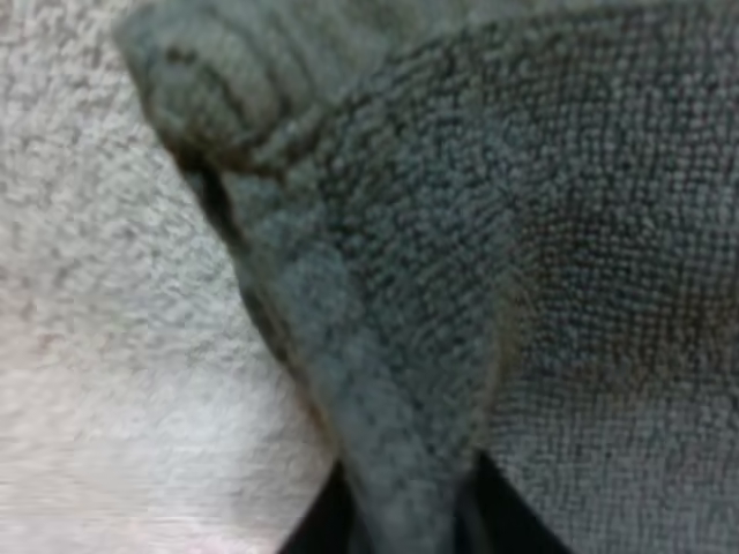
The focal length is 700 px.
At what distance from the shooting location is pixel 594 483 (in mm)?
121

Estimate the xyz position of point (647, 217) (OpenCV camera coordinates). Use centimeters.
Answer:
(3.7, -1.0, 10.1)

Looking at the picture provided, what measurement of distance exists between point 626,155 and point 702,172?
0.01 metres

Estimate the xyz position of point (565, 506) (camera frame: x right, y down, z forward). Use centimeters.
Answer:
(3.1, 3.7, 12.1)

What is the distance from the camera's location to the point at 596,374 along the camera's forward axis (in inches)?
4.52

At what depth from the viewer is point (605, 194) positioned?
3.96 inches

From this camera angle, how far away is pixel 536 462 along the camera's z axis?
0.12m

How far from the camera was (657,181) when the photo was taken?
99 millimetres

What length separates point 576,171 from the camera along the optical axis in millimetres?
100

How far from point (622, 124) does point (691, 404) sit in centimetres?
4.9

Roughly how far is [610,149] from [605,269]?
0.060 feet

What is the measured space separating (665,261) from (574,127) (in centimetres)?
2.4

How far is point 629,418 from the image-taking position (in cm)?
11.7

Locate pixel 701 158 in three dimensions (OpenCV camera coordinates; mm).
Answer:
(44, -18, 98)

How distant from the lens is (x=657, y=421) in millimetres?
117

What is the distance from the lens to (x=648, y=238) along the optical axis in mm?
102
